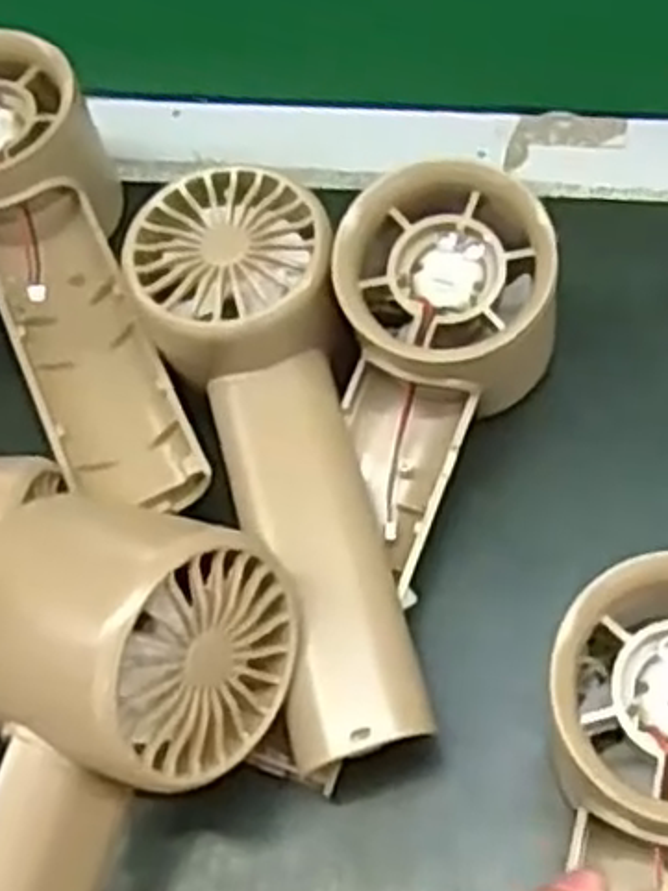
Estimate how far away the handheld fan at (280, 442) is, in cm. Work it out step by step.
Edge pixels: (200, 169), (395, 744)
Real size ≈ 15.7 cm
Size in the image = sqrt((395 - 200)^2 + (744 - 169)^2) = 607 px
Focal length ≈ 1180 px
Depth = focal length * real size / size in the image = 1180 * 15.7 / 607 = 30.5 cm
